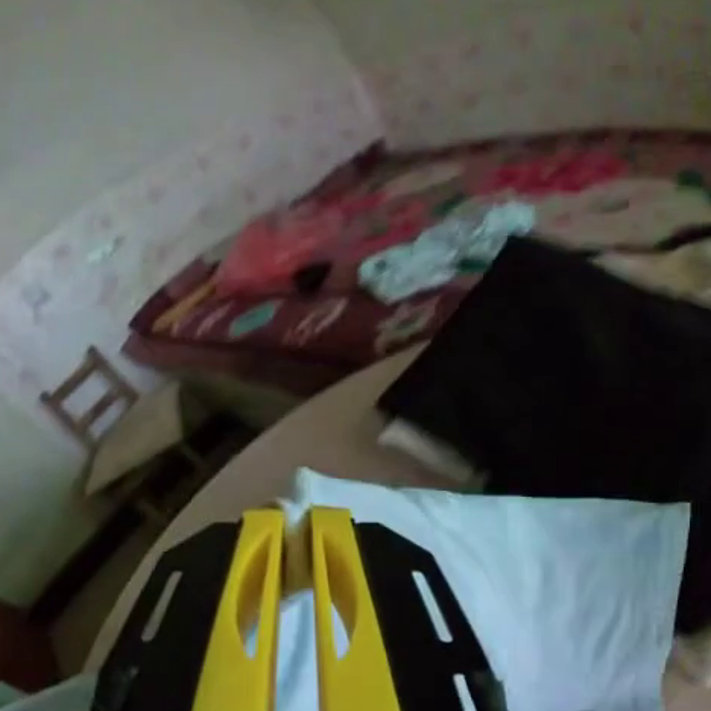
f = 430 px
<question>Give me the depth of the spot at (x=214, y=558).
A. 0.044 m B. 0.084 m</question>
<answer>B.</answer>
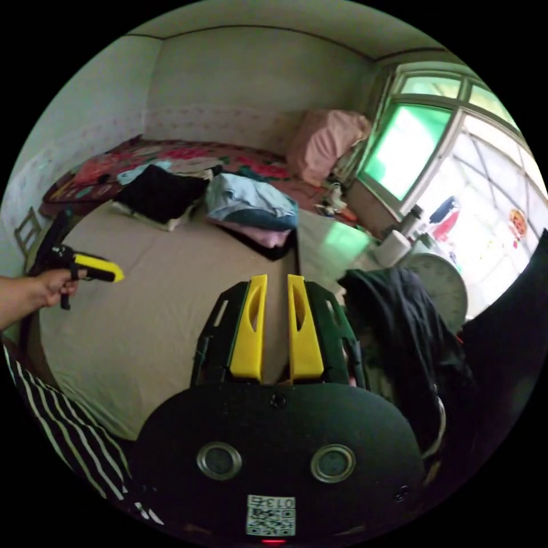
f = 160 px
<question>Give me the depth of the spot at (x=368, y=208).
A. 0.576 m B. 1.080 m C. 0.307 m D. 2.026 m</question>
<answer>B.</answer>
